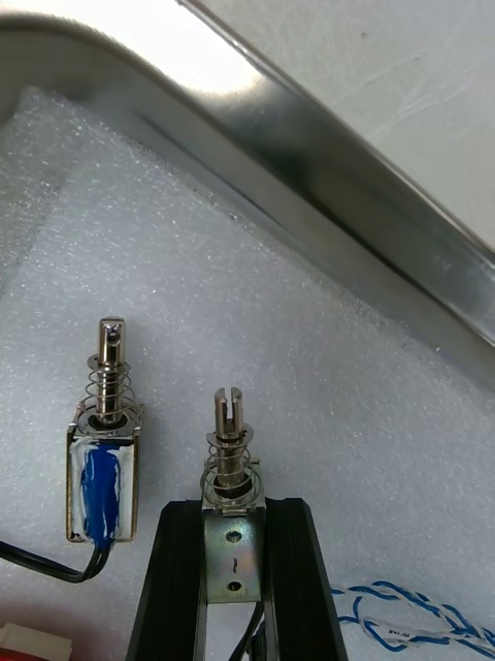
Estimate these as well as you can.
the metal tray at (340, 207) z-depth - 6.2 cm
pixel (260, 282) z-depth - 9.4 cm
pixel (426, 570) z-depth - 12.1 cm
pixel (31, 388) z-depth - 9.9 cm
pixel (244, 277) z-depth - 9.4 cm
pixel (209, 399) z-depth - 10.2 cm
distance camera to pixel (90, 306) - 9.4 cm
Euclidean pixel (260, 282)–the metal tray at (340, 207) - 3.5 cm
